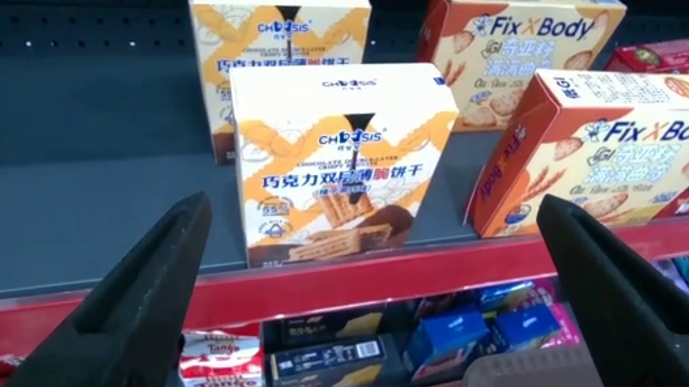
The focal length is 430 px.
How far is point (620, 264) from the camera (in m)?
0.091
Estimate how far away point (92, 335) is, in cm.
7.2
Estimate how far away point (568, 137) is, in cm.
27.7
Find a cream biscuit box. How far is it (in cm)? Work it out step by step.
Position in the image: (328, 160)
Edges: (236, 168), (441, 153)
Size in the image = sqrt((441 - 236)^2 + (168 - 153)^2) = 206 px
True size ≈ 11.8 cm
Depth = focal length * true size / size in the image = 430 * 11.8 / 206 = 24.6 cm
